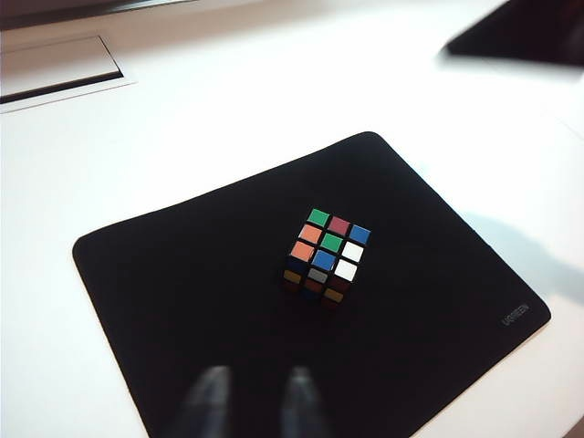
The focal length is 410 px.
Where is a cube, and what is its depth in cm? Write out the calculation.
Location: (323, 260)
Edges: (306, 299), (342, 219)
Span in the image = √((342 - 306)² + (299 - 219)²) = 88 px
Actual span ≈ 7.8 cm
Depth = focal length · actual span / span in the image = 410 · 7.8 / 88 = 36.3 cm
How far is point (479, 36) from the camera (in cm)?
25.3
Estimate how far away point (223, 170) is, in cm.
44.8
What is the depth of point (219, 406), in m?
0.312
